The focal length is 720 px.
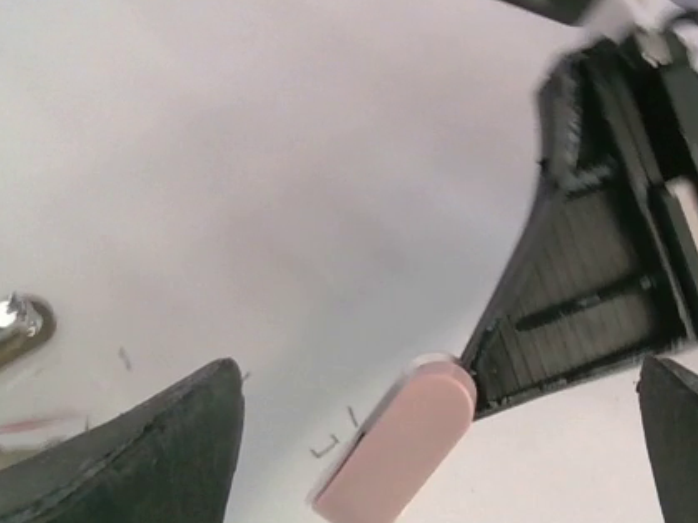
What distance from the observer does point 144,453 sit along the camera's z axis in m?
0.104

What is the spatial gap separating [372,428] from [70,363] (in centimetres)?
20.8

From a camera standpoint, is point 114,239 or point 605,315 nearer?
point 605,315

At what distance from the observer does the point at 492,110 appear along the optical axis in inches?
20.07

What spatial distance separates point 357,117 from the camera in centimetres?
48.9

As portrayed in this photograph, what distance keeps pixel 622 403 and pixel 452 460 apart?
4.22 inches

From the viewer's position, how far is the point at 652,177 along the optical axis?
21.2 cm

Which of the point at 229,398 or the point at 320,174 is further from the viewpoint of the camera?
the point at 320,174

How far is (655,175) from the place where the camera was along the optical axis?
0.698 ft

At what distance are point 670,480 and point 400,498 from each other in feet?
0.354

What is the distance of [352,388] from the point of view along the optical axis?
37.5 centimetres

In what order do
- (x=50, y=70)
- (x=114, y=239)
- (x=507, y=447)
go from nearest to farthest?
(x=507, y=447)
(x=114, y=239)
(x=50, y=70)

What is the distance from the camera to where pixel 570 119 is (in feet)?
0.724

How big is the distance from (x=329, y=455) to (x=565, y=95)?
0.698 feet

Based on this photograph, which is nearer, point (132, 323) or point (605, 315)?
point (605, 315)

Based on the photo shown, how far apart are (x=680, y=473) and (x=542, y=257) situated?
0.388ft

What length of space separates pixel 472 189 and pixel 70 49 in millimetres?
272

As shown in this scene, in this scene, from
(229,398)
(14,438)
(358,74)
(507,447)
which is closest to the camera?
(229,398)

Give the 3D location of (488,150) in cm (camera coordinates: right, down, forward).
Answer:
(9.6, -7.5, 48.6)

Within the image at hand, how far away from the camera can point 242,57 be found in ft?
1.669

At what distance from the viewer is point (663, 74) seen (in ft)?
0.656

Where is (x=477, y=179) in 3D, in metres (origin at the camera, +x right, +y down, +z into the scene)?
(0.085, -0.054, 0.470)

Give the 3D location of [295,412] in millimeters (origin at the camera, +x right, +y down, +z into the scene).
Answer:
(-25, 76, 364)
